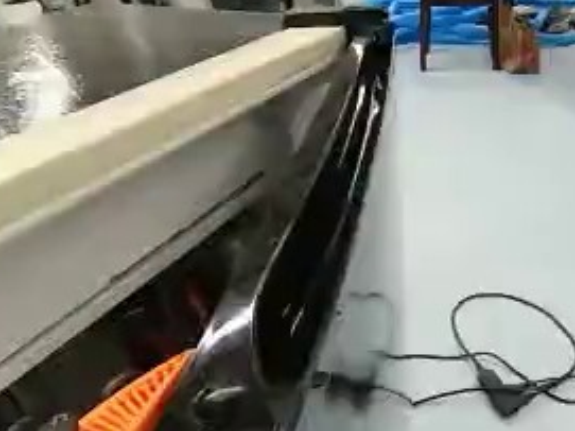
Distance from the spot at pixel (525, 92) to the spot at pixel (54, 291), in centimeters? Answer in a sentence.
The vector from the spot at pixel (54, 291) to the spot at pixel (525, 92) has a length of 262.2 centimeters.
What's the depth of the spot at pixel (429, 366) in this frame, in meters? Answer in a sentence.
The spot at pixel (429, 366) is at a depth of 1.100 meters.
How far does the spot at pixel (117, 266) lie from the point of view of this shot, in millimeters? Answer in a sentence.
Measured from the camera, the spot at pixel (117, 266) is 451 millimeters away.
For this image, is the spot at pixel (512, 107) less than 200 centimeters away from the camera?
No
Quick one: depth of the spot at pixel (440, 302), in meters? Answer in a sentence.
The spot at pixel (440, 302) lies at roughly 1.283 meters from the camera.
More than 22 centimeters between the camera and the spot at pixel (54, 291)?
Yes
